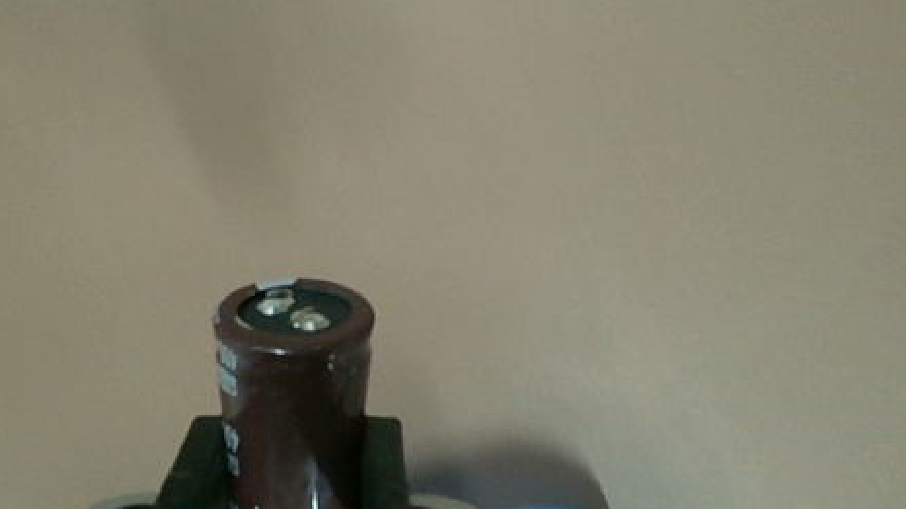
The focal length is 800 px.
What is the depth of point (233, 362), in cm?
14.4
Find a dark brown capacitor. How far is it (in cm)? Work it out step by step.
Position in the image: (292, 337)
Endpoints: (229, 451), (360, 451)
Size in the image = 360 - 229 = 131 px
Real size ≈ 2.5 cm
Depth = focal length · real size / size in the image = 800 · 2.5 / 131 = 15.3 cm
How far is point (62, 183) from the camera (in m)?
0.308
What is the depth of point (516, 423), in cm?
30.1
